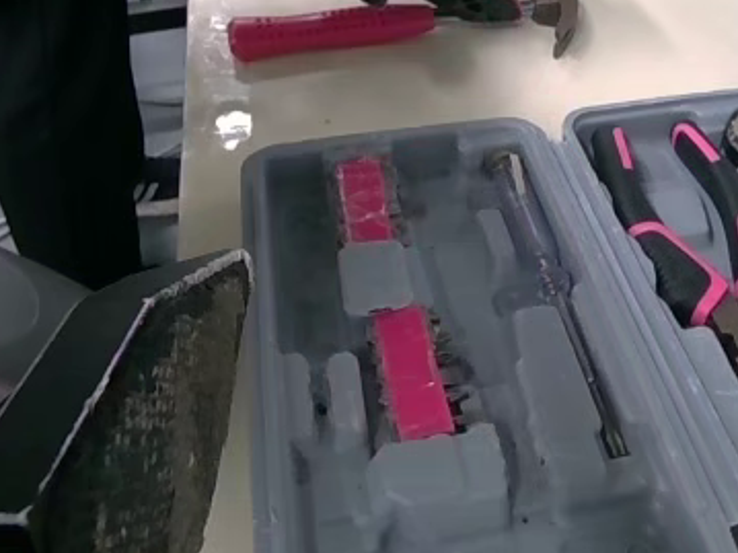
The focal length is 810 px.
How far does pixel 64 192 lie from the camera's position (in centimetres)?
97.1

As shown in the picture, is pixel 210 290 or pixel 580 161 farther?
pixel 580 161

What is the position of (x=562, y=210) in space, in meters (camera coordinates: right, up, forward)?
(0.070, 0.024, 0.287)

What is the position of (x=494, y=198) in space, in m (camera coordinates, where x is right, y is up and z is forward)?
(0.048, 0.030, 0.305)

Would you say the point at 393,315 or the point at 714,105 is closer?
the point at 393,315

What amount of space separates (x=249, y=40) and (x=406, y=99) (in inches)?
3.44

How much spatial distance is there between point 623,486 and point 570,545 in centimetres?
2.3

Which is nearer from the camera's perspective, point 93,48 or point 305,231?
point 305,231

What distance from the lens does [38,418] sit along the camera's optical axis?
0.211 ft

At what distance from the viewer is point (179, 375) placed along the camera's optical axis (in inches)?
3.14

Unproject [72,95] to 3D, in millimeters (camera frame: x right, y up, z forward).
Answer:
(-329, 203, 923)

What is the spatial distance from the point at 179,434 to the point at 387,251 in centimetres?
20.2

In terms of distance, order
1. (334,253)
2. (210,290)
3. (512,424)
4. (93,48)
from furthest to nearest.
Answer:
(93,48)
(334,253)
(512,424)
(210,290)

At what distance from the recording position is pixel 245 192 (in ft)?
1.014

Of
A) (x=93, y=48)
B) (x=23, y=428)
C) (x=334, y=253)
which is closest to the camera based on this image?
(x=23, y=428)

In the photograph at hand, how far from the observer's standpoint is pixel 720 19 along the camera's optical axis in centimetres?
39.8

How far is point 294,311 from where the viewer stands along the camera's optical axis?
275 millimetres

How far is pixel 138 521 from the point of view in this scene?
2.79 inches

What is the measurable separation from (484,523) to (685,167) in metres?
0.162

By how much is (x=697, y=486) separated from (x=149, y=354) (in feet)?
0.601

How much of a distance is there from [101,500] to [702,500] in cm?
18.6

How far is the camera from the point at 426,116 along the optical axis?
0.356m

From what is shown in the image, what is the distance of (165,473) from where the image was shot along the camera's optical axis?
3.00 inches
